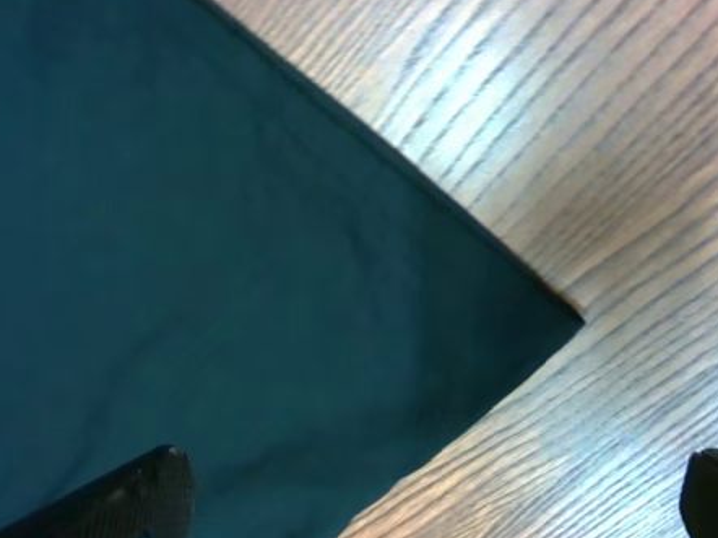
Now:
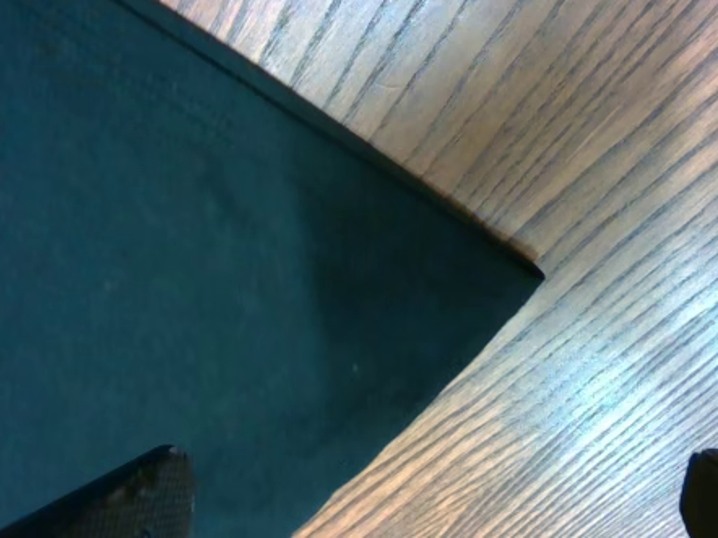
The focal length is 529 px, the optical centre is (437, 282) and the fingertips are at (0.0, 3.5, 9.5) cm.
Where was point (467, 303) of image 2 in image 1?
[523, 335]
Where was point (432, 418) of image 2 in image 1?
[482, 432]
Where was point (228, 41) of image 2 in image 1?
[379, 131]
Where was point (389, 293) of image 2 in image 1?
[464, 322]
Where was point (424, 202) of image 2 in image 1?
[500, 257]
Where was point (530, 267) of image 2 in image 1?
[574, 314]
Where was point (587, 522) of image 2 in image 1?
out of view
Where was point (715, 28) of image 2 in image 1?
out of view
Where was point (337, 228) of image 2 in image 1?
[433, 269]
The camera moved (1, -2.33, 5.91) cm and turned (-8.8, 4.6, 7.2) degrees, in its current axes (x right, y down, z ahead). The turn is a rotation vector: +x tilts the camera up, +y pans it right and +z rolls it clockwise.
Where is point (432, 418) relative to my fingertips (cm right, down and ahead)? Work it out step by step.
Match in image 1: (482, 432)
Lens distortion: small
Corrected for the turn = (482, 432) rotated by (8.8, -4.6, -7.2) degrees = (452, 343)
Shift in y = 343 − 418 = -75 px
Pixels from centre = 343 − 282 = 61 px
Depth = (focal length × move down − pixels from centre × move ahead) / shift = (529 × (-2.33) − 61 × 5.91) / (-75) = (-1232.57 − 360.51) / (-75) = -1593.08 / (-75) = 21.2 cm
Right of the camera = (x − centre x) × depth / focal length = (432 − 437) × 21.2 / 529 = -0.2 cm
Down from the camera = (y − centre y) × depth / focal length = (418 − 282) × 21.2 / 529 = 5.5 cm
From the fingertips = (right, down, depth) − fingertips = (-0.2, 5.5, 21.2) − (0.0, 3.5, 9.5) = (-0.2, 2.0, 11.7) cm
Between the fingers? no
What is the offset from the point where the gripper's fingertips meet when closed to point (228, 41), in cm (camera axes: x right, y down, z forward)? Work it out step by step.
Match in image 1: (379, 131)
Lens distortion: small
Corrected for the turn = (379, 131) rotated by (8.8, -4.6, -7.2) degrees = (306, 48)
Shift in x = 306 − 228 = 78 px
Pixels from centre = 306 − 437 = -131 px
Depth = (focal length × move right − pixels from centre × move ahead) / shift = (529 × 1 − (-131) × 5.91) / 78 = (529 − (-774.21)) / 78 = 1303.21 / 78 = 16.7 cm
Right of the camera = (x − centre x) × depth / focal length = (228 − 437) × 16.7 / 529 = -6.6 cm
Down from the camera = (y − centre y) × depth / focal length = (41 − 282) × 16.7 / 529 = -7.6 cm
From the fingertips = (right, down, depth) − fingertips = (-6.6, -7.6, 16.7) − (0.0, 3.5, 9.5) = (-6.6, -11.1, 7.2) cm
Between the fingers? no
